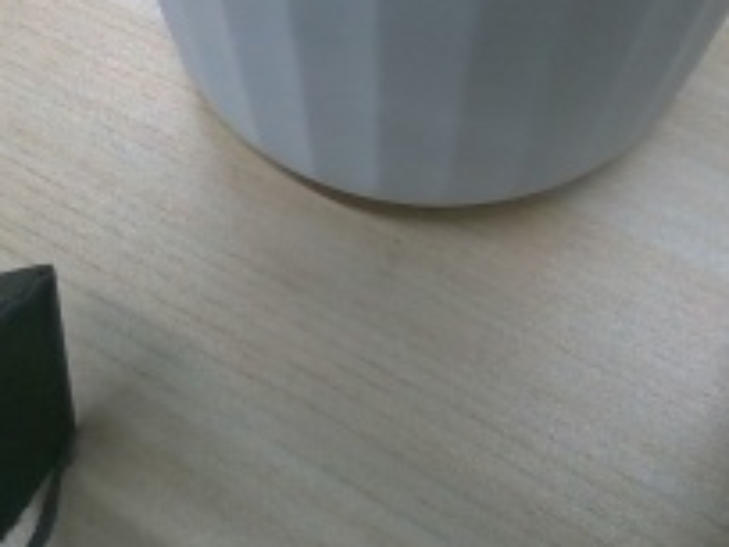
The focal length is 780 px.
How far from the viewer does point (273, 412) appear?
10.2cm

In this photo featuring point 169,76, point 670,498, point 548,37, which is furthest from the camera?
point 169,76

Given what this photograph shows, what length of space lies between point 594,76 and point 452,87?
0.054ft

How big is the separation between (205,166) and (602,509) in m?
0.073

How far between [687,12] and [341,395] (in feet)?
0.202

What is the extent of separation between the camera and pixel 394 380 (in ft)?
0.339

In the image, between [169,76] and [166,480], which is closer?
[166,480]

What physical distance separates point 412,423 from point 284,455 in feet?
0.055

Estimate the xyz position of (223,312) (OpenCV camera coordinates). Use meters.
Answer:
(-0.019, 0.005, 0.108)

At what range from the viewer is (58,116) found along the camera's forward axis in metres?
0.122

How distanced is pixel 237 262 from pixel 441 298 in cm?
2.9

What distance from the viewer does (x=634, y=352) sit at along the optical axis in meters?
0.104

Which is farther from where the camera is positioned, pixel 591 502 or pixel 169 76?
pixel 169 76

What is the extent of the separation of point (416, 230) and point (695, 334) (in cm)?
4.1

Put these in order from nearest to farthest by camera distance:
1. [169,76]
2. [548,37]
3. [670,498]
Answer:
[548,37] < [670,498] < [169,76]

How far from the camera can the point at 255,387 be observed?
10.3 cm

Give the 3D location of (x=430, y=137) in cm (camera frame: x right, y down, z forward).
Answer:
(0.8, -1.6, 9.1)

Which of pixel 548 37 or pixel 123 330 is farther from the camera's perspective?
pixel 123 330

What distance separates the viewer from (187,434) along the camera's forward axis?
101mm

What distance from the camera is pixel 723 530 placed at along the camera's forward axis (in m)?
0.095

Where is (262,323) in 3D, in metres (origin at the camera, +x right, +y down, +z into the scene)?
(-0.014, 0.007, 0.107)

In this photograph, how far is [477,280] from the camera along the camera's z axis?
109 millimetres

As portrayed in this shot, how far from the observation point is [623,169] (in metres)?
0.116
